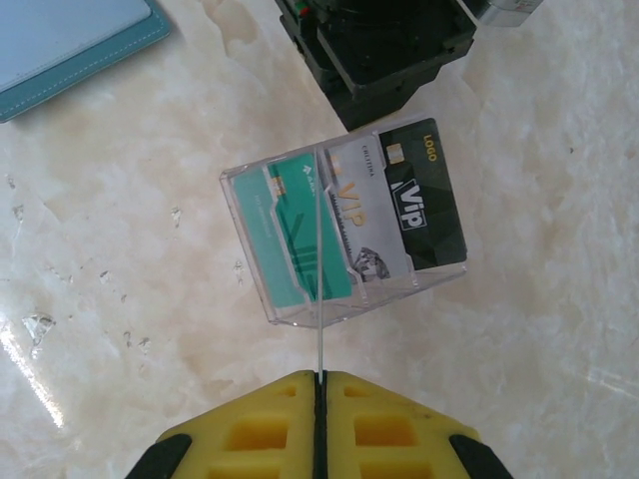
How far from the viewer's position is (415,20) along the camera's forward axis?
0.534 ft

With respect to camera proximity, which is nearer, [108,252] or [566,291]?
[108,252]

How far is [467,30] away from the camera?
6.32 inches

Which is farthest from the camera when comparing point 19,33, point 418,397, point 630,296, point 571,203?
point 630,296

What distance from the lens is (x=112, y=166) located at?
0.740 ft

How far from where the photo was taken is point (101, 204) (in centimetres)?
22.5

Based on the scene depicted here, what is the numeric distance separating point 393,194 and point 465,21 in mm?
99

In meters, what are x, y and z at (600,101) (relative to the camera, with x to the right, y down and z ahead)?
(0.270, -0.137, 0.374)

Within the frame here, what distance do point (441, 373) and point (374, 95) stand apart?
0.810 ft

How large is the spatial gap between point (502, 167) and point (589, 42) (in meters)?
0.158

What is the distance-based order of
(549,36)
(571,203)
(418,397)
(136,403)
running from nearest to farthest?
(136,403)
(418,397)
(549,36)
(571,203)

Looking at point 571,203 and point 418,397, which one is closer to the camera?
point 418,397

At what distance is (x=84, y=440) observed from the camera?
0.229 meters

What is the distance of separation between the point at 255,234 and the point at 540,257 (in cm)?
26.7

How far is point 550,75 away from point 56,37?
37.6 centimetres

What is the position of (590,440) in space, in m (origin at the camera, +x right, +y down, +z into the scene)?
(0.280, 0.204, 0.402)

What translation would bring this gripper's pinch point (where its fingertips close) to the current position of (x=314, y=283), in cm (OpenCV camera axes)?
(-0.4, -1.1, 14.4)

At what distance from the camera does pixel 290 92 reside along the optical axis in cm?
26.1

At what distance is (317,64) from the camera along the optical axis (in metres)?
0.173

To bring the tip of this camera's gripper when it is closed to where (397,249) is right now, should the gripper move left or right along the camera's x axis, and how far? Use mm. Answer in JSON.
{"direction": "right", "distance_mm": 46}

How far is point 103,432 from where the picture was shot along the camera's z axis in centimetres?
23.3

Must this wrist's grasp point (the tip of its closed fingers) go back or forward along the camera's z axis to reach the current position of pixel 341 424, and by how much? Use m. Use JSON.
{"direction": "back", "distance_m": 0.026}

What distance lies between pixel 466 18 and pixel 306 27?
6.8 cm

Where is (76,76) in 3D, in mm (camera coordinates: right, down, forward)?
(-128, -88, 205)

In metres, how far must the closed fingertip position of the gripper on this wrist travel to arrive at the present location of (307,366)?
0.193

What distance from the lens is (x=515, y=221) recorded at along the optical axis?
13.51 inches

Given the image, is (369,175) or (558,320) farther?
(558,320)
